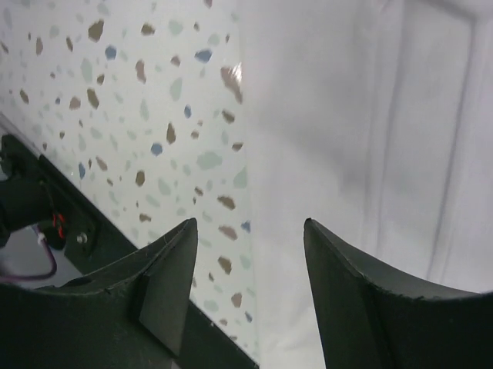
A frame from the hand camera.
how far is the white cloth at (368, 94) off the gripper centerline, left or right?
7.4 cm right
How far off is the white cloth at (368, 94) from whoever took this picture?
19.0 cm
